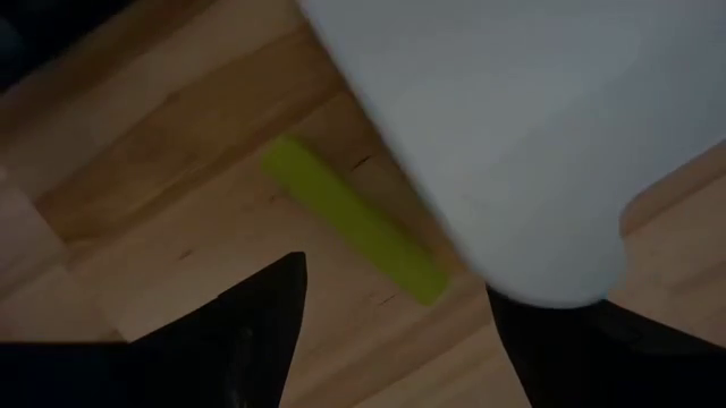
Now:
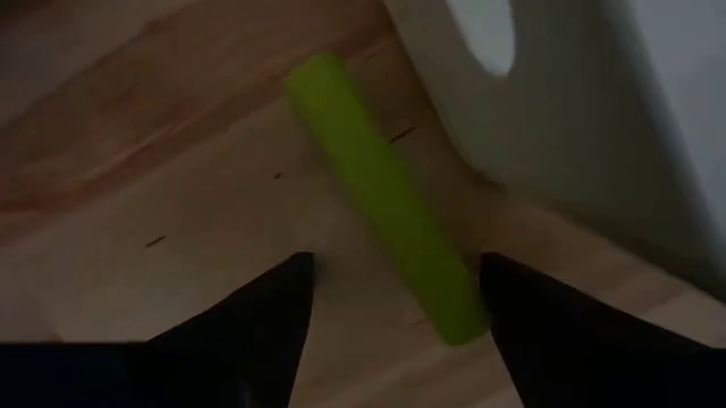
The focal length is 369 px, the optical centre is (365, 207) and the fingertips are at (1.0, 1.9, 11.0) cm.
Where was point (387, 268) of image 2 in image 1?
[360, 260]
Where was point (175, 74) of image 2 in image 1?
[188, 132]
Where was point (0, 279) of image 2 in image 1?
[73, 288]
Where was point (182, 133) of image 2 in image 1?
[197, 173]
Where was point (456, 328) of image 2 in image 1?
[427, 293]
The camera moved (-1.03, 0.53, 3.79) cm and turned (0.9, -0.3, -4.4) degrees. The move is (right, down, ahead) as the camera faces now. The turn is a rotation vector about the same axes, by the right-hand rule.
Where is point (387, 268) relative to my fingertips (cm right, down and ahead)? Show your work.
In image 1: (360, 260)
Lens distortion: small
Without the rotation = (360, 260) rotated by (-0.9, 0.3, 4.4) degrees = (358, 265)
Parallax in x = 358 − 387 = -29 px
Pixels from centre = 358 − 365 = -7 px
Depth = (focal length × move right − pixels from centre × move ahead) / parallax = (369 × (-1.03) − (-7) × 3.79) / (-29) = (-380.07 − (-26.53)) / (-29) = -353.54 / (-29) = 12.2 cm
Right of the camera = (x − centre x) × depth / focal length = (387 − 365) × 12.2 / 369 = 0.7 cm
Down from the camera = (y − centre y) × depth / focal length = (268 − 207) × 12.2 / 369 = 2.0 cm
Offset = (right, down, depth) − fingertips = (0.7, 2.0, 12.2) − (1.0, 1.9, 11.0) = (-0.3, 0.1, 1.2) cm
If I closed now, would that point be between the fingertips? maybe
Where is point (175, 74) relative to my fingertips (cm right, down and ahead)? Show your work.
In image 1: (188, 132)
Lens distortion: small
Without the rotation = (188, 132) rotated by (-0.9, 0.3, 4.4) degrees = (197, 125)
Parallax in y = 125 − 74 = 51 px
Pixels from centre = 125 − 207 = -82 px
Depth = (focal length × move down − pixels from centre × move ahead) / parallax = (369 × 0.53 − (-82) × 3.79) / 51 = (195.57 − (-310.78)) / 51 = 506.35 / 51 = 9.9 cm
Right of the camera = (x − centre x) × depth / focal length = (175 − 365) × 9.9 / 369 = -5.1 cm
Down from the camera = (y − centre y) × depth / focal length = (74 − 207) × 9.9 / 369 = -3.6 cm
Offset = (right, down, depth) − fingertips = (-5.1, -3.6, 9.9) − (1.0, 1.9, 11.0) = (-6.1, -5.5, -1.1) cm
If I closed now, would that point be between the fingertips? no
